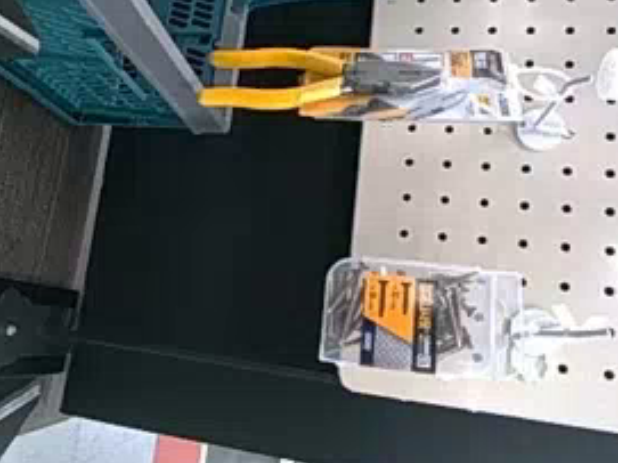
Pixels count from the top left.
Is the surface at 258,283 in front of the surface at 5,277, as seen from the camera? Answer: no
Tell me by how much the surface at 580,293 is farther from the camera than the surface at 359,92. Answer: approximately 5.5 cm
Give me the depth of the surface at 416,231. Answer: approximately 39.0 cm
